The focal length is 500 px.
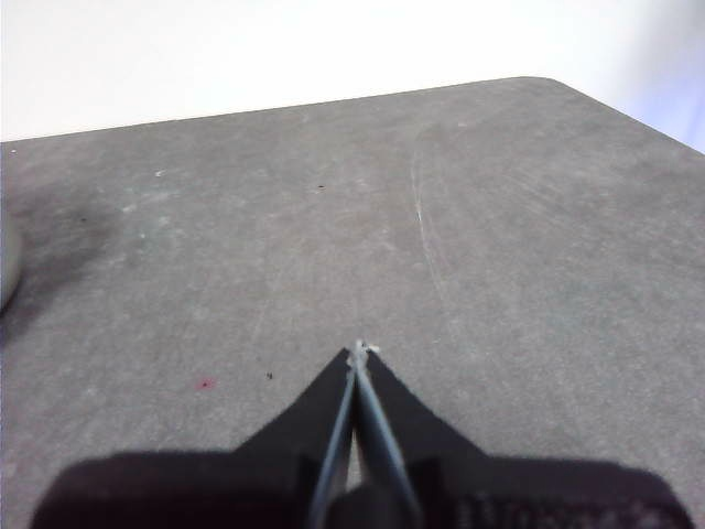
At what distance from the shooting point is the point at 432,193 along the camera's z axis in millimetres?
466

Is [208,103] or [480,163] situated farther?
[208,103]

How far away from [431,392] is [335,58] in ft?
1.83

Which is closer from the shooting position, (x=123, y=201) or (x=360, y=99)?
(x=123, y=201)

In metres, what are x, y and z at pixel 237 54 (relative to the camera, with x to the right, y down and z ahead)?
(-0.167, -0.280, 0.671)

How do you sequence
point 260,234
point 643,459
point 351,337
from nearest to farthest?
1. point 643,459
2. point 351,337
3. point 260,234

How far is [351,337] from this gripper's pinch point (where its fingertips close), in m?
0.18

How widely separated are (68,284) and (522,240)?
349 millimetres

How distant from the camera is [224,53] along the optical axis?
0.67 metres

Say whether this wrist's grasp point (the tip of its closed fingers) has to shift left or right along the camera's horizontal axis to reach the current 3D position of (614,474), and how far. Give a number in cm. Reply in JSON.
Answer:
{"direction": "right", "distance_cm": 2.9}

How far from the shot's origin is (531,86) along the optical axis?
0.73m

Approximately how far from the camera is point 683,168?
47.1 centimetres

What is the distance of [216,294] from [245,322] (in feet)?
0.14

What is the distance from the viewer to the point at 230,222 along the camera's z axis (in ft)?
1.46

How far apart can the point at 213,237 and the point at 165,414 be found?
187 mm

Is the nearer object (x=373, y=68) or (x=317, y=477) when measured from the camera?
(x=317, y=477)

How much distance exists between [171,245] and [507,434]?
30.5 centimetres

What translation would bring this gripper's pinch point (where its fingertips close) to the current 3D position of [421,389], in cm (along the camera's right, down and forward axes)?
(3.3, 4.4, 13.9)

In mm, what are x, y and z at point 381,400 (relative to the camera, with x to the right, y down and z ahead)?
(4, 27, 97)

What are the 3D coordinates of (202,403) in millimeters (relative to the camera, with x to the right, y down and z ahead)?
(-88, 78, 275)

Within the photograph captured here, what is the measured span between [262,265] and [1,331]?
7.08 inches

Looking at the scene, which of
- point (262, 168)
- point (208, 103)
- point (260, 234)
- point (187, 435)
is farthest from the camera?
point (208, 103)

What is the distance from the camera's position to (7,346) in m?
0.32

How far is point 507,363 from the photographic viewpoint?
0.28 meters

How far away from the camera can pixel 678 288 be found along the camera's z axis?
328mm

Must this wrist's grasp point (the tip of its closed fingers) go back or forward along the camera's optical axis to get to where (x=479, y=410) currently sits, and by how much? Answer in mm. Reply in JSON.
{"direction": "forward", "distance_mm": 125}

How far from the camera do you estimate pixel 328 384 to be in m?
0.10
